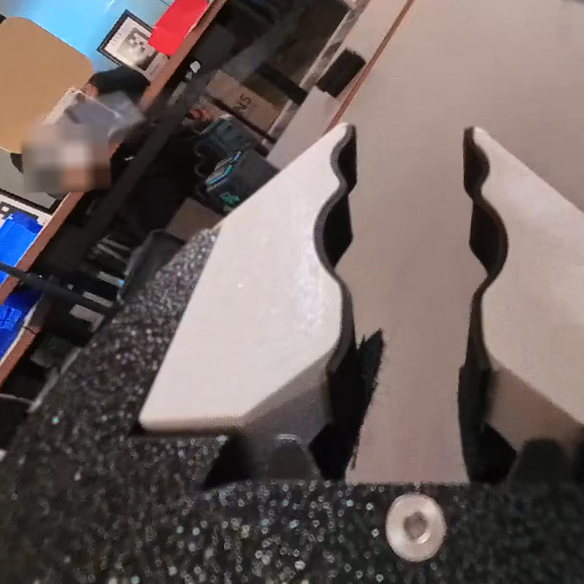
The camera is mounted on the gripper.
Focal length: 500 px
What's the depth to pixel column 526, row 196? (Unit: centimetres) Approximately 9.3 cm.
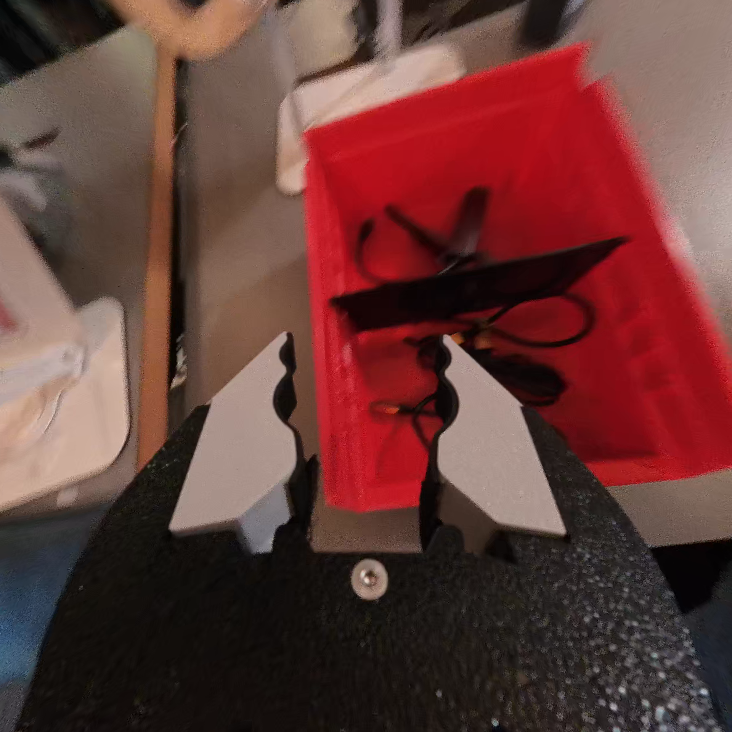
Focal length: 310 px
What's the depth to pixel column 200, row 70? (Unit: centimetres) Approximately 46.8 cm.
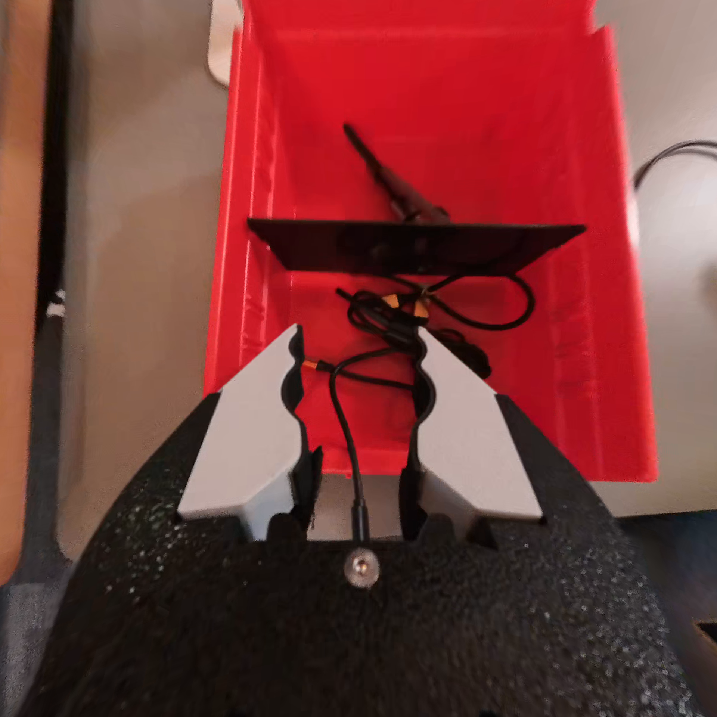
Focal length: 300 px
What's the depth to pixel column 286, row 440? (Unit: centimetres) Approximately 7.6 cm.
